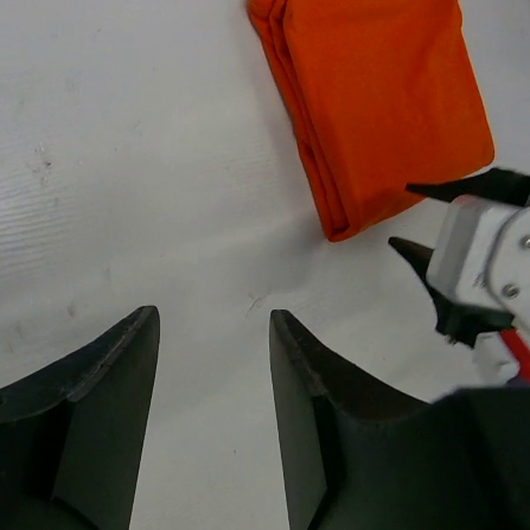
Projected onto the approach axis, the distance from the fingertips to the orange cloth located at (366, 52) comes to 27 cm.
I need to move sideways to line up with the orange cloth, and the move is 11 cm to the right.
